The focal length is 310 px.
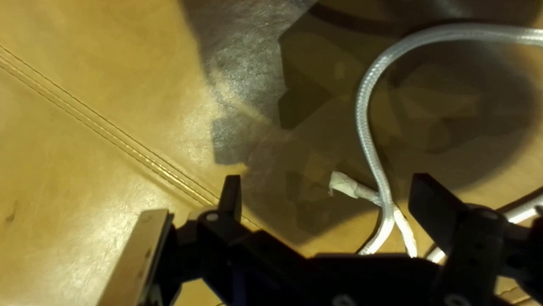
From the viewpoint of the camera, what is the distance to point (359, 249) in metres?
0.21

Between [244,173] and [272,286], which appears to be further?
[244,173]

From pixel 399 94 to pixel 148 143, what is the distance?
15.9 centimetres

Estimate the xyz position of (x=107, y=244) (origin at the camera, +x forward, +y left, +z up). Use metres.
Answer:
(0.240, 0.126, -0.070)

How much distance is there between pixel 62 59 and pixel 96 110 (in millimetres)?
36

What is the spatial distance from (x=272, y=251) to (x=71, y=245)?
224 mm

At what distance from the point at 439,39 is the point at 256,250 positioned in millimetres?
137

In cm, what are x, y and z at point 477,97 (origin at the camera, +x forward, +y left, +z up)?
(16.3, -10.8, 2.9)

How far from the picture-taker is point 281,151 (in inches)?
7.71

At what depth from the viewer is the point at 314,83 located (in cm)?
17.6

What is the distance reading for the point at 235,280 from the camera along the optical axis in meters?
0.10

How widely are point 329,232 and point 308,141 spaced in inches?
2.62

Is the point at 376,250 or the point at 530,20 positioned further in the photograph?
the point at 376,250

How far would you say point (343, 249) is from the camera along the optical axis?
0.21 meters

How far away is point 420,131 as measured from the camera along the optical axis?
0.17 m

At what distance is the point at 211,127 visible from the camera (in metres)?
0.20

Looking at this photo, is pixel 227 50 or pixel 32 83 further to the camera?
pixel 32 83

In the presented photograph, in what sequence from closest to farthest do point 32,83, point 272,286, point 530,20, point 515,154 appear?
1. point 272,286
2. point 530,20
3. point 515,154
4. point 32,83

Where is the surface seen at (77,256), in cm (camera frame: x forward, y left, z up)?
(24.6, 15.3, -8.2)

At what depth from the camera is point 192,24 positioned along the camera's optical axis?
173 millimetres

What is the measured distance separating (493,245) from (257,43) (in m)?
0.14

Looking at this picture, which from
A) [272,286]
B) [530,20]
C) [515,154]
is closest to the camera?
[272,286]

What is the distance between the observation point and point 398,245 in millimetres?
202
